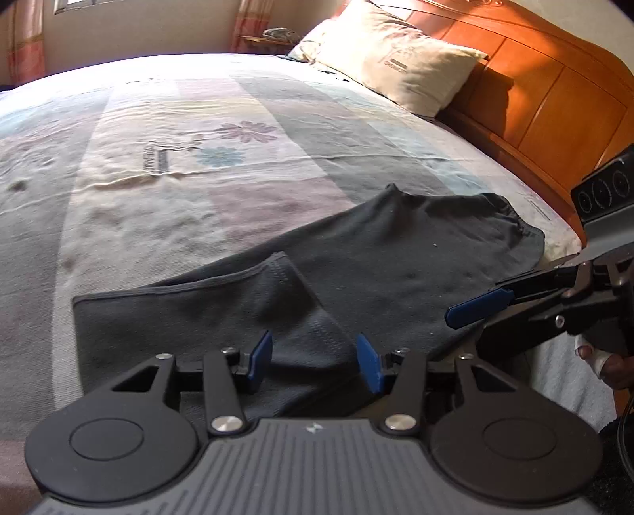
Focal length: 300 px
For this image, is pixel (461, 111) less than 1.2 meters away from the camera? Yes
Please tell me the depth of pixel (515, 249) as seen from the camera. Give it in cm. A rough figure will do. About 41 centimeters
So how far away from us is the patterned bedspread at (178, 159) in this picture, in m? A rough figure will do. About 0.36 meters
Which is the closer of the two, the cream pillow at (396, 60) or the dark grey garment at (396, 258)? The dark grey garment
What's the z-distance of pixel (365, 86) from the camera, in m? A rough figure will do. About 1.05 meters
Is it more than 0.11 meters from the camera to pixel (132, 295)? Yes
